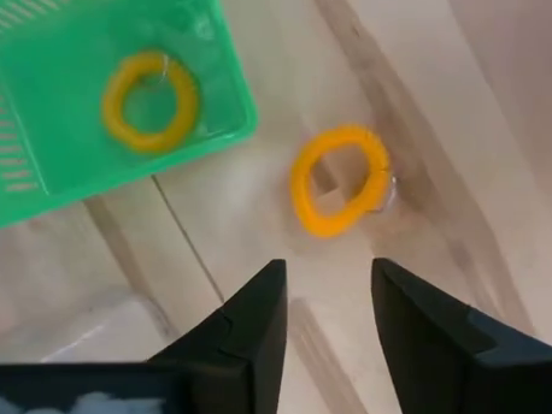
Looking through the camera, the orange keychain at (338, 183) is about 20.6 cm away.
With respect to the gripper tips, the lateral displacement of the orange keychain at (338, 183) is 0.9 cm to the right.
